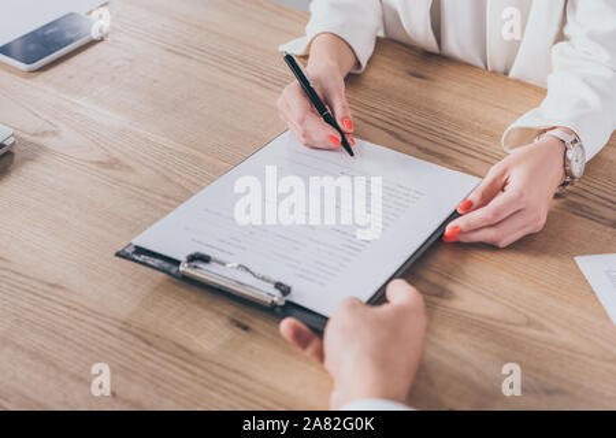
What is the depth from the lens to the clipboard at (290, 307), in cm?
72.0
